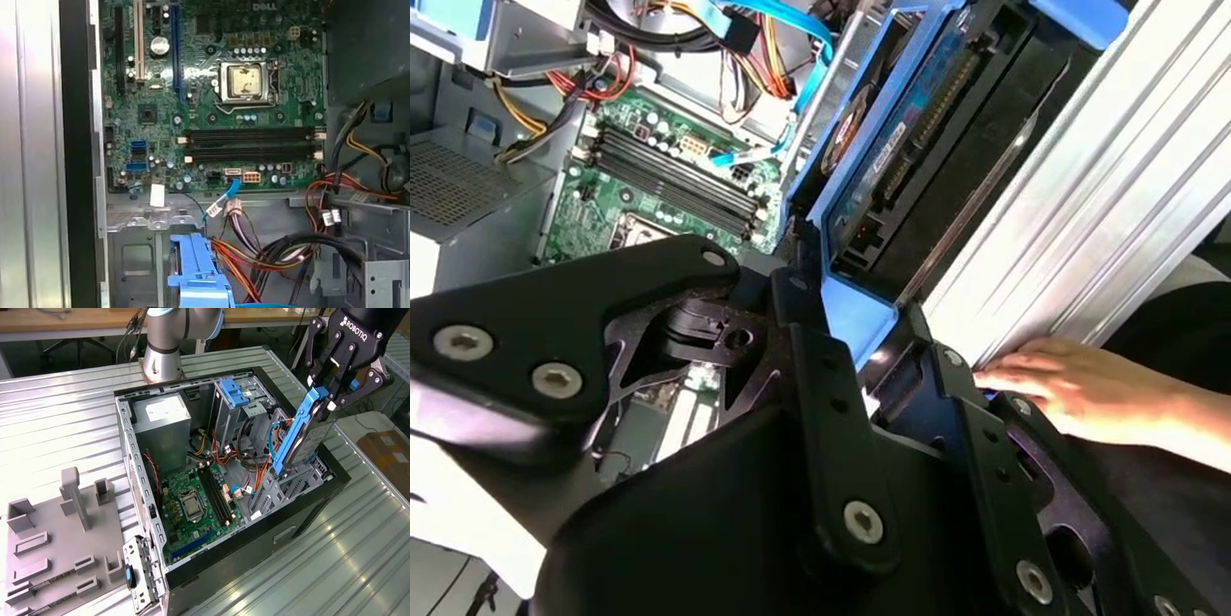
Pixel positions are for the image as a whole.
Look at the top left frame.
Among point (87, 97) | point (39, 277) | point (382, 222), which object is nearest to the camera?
point (87, 97)

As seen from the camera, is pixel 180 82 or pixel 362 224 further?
pixel 180 82

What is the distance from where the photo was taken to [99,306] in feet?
0.839

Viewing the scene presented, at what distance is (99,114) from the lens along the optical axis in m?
0.269

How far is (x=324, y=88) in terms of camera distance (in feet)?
1.470

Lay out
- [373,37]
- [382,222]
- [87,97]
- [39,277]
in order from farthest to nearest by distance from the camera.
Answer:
[39,277]
[373,37]
[382,222]
[87,97]

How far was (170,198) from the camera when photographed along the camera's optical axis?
0.415 meters

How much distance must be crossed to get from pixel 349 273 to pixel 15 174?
375 millimetres

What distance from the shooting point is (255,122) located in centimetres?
43.0

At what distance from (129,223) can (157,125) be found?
0.530 ft

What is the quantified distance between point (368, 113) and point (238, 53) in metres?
0.162

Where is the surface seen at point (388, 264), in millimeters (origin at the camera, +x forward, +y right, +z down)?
(289, 136, 83)

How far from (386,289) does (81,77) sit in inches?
10.66

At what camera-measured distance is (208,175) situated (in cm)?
41.4

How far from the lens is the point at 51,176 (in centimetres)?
42.2

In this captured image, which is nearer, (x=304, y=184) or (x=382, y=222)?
(x=382, y=222)

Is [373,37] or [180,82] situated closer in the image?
[373,37]

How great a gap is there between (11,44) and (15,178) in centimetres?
15.2

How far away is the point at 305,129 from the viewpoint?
0.431m

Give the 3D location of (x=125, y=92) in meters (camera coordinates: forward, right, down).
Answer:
(0.416, -0.087, -0.067)

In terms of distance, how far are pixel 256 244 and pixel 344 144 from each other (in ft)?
0.505

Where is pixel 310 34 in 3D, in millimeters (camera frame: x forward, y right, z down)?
(441, 115, -131)

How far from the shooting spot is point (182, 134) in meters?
0.420
